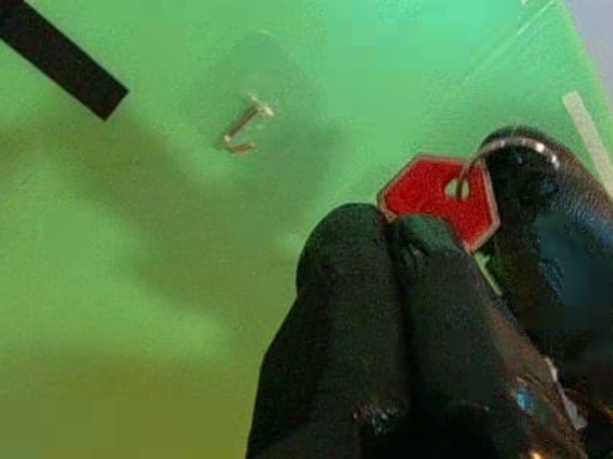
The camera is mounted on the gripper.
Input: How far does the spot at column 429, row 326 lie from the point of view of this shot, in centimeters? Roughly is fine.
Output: 7 centimeters
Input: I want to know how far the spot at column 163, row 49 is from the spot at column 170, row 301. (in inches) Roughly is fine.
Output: 5 inches
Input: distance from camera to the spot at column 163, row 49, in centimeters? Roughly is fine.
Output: 24 centimeters
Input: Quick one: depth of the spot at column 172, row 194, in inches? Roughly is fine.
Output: 11 inches
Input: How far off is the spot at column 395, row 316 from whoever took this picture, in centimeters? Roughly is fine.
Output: 7 centimeters
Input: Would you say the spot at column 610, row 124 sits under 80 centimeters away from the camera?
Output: yep
